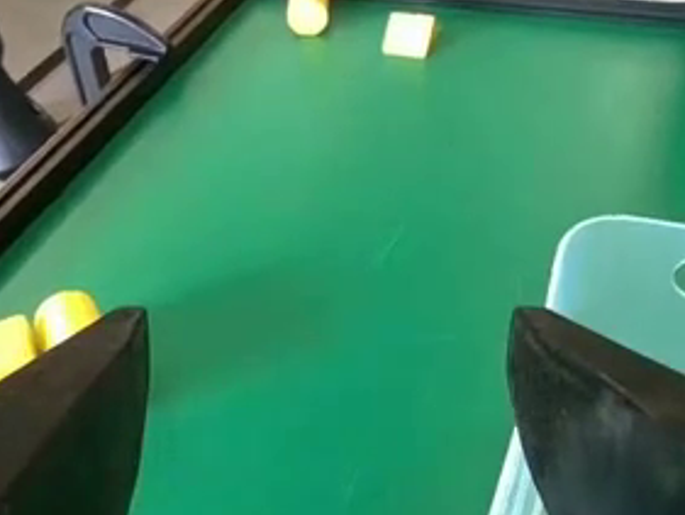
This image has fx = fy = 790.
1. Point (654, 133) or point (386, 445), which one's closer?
Point (386, 445)
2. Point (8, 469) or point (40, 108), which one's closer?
Point (8, 469)
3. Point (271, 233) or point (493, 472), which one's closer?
Point (493, 472)
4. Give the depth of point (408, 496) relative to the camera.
Approx. 31.3 centimeters
